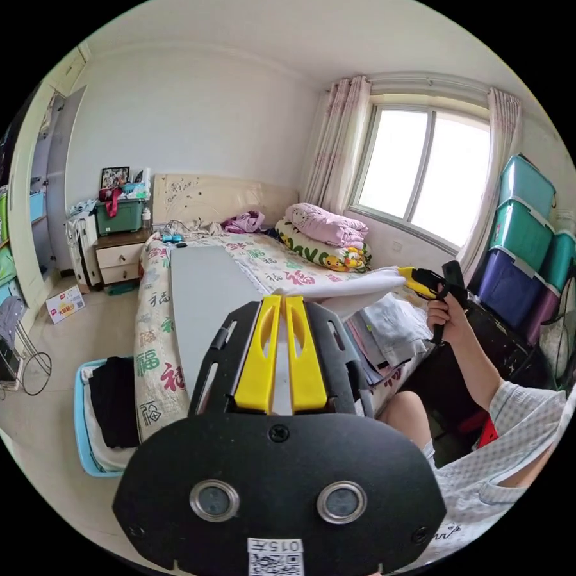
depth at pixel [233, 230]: 206.5cm.
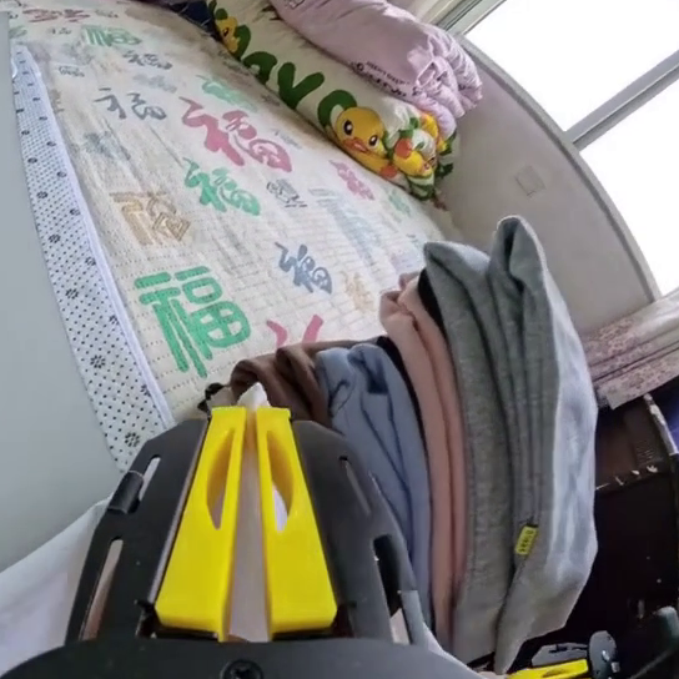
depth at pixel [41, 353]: 18.4cm.
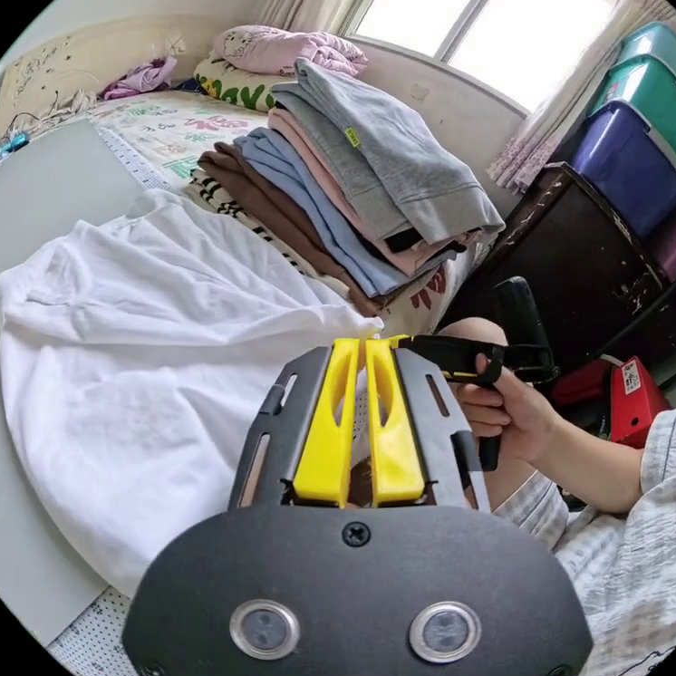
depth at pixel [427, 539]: 4.2cm.
